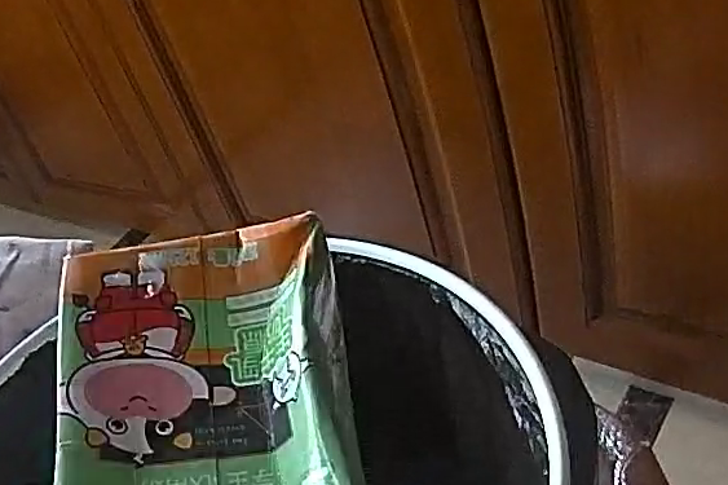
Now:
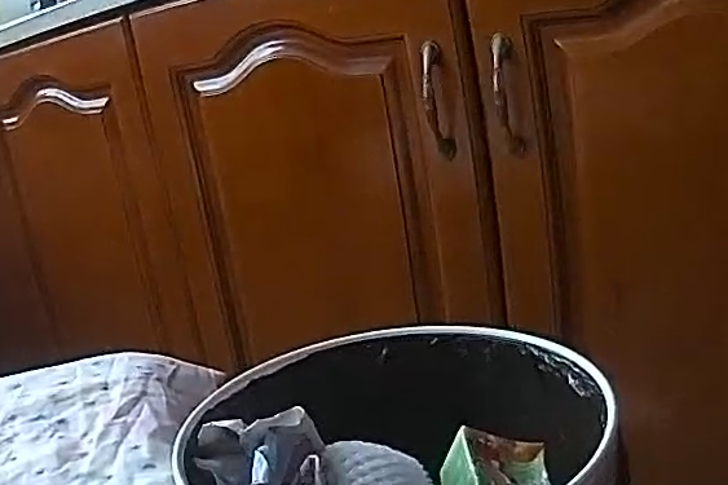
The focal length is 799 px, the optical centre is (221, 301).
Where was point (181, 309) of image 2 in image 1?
[124, 84]
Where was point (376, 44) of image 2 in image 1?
out of view
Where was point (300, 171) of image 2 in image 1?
out of view
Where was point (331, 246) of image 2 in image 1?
out of view
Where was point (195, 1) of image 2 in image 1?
out of view
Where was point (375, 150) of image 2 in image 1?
out of view
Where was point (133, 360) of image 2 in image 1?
out of view
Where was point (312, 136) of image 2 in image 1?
out of view
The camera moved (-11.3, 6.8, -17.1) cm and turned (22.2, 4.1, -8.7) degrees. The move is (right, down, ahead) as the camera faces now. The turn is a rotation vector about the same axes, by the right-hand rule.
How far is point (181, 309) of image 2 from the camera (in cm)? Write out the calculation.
Match in image 1: (124, 84)
Lens distortion: too large to triangulate
Estimated depth ≈ 109.8 cm
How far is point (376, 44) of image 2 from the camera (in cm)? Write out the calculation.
Match in image 1: out of view, so can't triangulate
Estimated depth ≈ 73.7 cm
